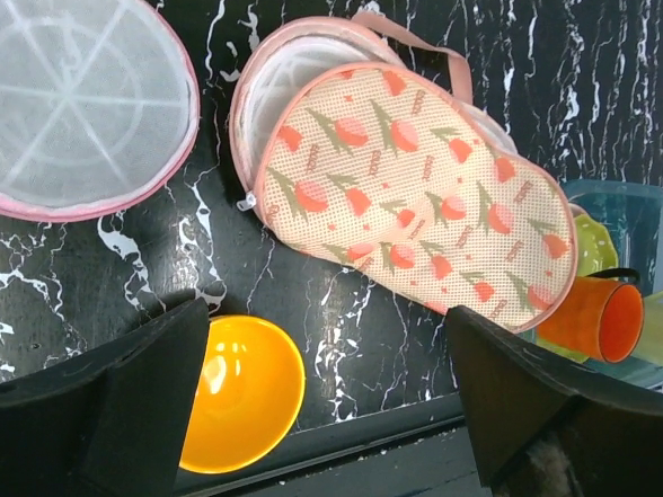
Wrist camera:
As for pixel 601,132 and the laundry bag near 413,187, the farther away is pixel 601,132.
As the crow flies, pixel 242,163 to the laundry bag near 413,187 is 14 centimeters.
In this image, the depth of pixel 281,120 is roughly 32 centimeters.
